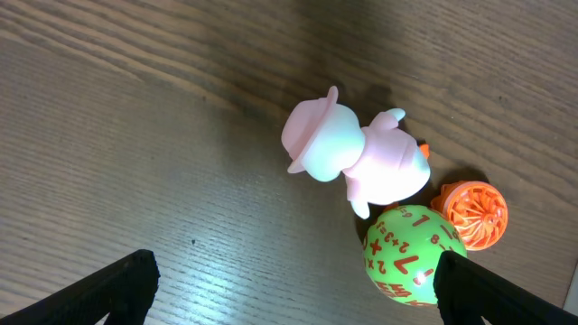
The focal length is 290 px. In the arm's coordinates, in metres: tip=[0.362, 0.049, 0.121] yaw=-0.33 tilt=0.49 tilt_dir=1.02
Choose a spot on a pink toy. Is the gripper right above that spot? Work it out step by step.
Pink toy: at (331, 147)
Going straight down, the gripper lands at: (269, 208)
Error right in the image ≈ 0.035 m
Error up in the image ≈ 0.045 m
Image right, in the arm's axes = (cos(yaw), sin(yaw)) = (cos(-0.33), sin(-0.33)) = (0.946, -0.324)
Image up, in the arm's axes = (-sin(yaw), cos(yaw)) = (0.324, 0.946)
Move = error right × image right + error up × image up = 0.035 × (0.946, -0.324) + 0.045 × (0.324, 0.946) = (0.048, 0.031) m
Target = tip + move = (0.362, 0.049) + (0.048, 0.031) = (0.410, 0.080) m
Length of the move = √(0.048² + 0.031²) = 0.057 m
Lined up (within 0.02 m)? 0.057 ≥ 0.02, so no
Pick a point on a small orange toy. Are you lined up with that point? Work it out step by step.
Small orange toy: at (470, 202)
Going straight down, the gripper lands at: (269, 208)
Error right in the image ≈ 0.148 m
Error up in the image ≈ 0.007 m
Image right, in the arm's axes = (cos(yaw), sin(yaw)) = (cos(-0.33), sin(-0.33)) = (0.946, -0.324)
Image up, in the arm's axes = (-sin(yaw), cos(yaw)) = (0.324, 0.946)
Move = error right × image right + error up × image up = 0.148 × (0.946, -0.324) + 0.007 × (0.324, 0.946) = (0.142, -0.041) m
Target = tip + move = (0.362, 0.049) + (0.142, -0.041) = (0.504, 0.008) m
Length of the move = √(0.142² + (-0.041)²) = 0.148 m
Lined up (within 0.02 m)? 0.148 ≥ 0.02, so no
